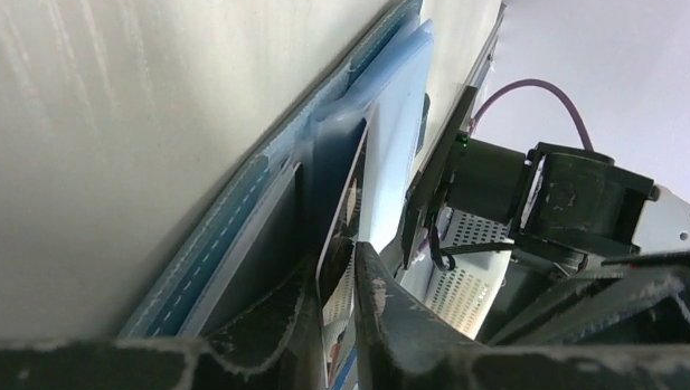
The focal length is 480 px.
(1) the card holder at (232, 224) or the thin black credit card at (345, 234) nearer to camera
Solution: the card holder
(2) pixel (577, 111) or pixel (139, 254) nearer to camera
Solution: pixel (139, 254)
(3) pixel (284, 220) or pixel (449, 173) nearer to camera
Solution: pixel (284, 220)
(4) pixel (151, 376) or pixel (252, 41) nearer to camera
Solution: pixel (151, 376)
